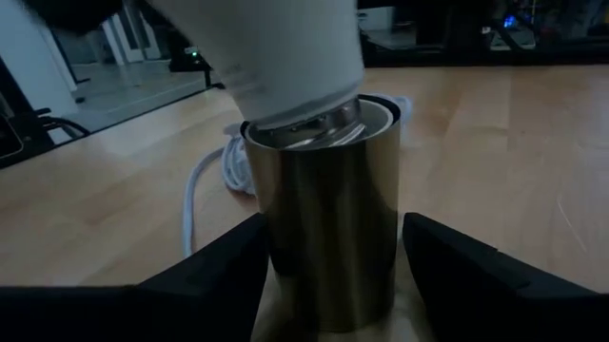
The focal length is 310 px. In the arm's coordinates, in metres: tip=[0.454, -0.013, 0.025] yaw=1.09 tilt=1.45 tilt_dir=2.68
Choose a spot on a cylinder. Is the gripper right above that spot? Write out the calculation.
Cylinder: pixel (328, 228)
Where the gripper would land: (340, 294)
Gap right in the image ≈ -0.002 m
Gap up in the image ≈ -0.022 m (measured parallel to the ground, though from here the point appears above the landing spot)
Image right, in the arm's axes = (cos(yaw), sin(yaw)) = (cos(1.09), sin(1.09)) = (0.462, 0.887)
Image up, in the arm's axes = (-sin(yaw), cos(yaw)) = (-0.887, 0.462)
Move = gap right × image right + gap up × image up = -0.002 × (0.462, 0.887) + (-0.022) × (-0.887, 0.462) = (0.019, -0.012) m
New position = tip + move = (0.454, -0.013) + (0.019, -0.012) = (0.473, -0.025) m
Distance to move = √(0.019² + (-0.012)²) = 0.022 m
Lined up (within 0.02 m)? 0.022 ≥ 0.02, so no
